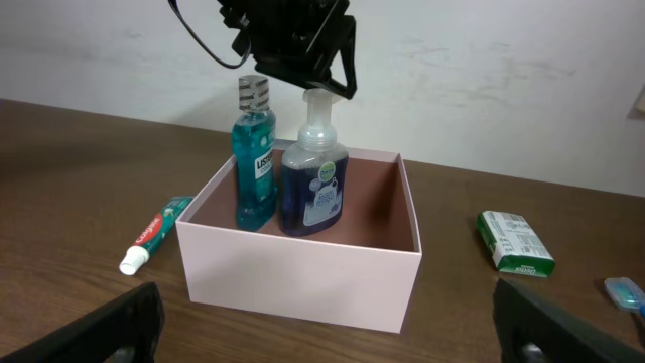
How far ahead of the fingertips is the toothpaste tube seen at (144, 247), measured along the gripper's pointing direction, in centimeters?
Roughly 20.3 centimeters
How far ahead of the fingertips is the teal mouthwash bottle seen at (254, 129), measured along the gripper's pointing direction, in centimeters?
Roughly 25.2 centimeters
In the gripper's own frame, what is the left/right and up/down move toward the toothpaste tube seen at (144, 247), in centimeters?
Left: 18.1 centimeters and down: 13.1 centimeters
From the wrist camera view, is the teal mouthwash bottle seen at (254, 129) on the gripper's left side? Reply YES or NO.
YES
